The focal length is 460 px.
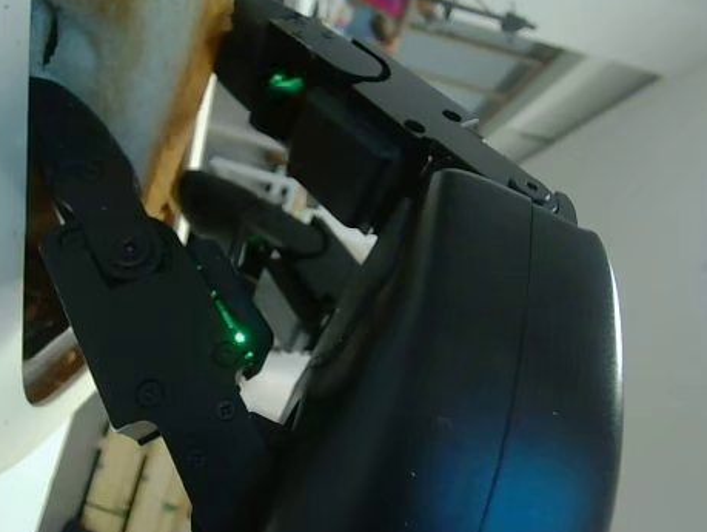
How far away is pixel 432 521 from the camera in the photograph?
5.2cm

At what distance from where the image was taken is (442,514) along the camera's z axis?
0.170 feet

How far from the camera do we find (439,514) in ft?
0.17

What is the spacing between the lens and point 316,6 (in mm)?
1184

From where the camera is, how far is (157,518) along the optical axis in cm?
254.1

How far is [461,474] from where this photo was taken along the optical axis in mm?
54

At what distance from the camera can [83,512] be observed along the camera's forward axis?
249.1 cm

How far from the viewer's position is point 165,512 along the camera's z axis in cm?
254.7
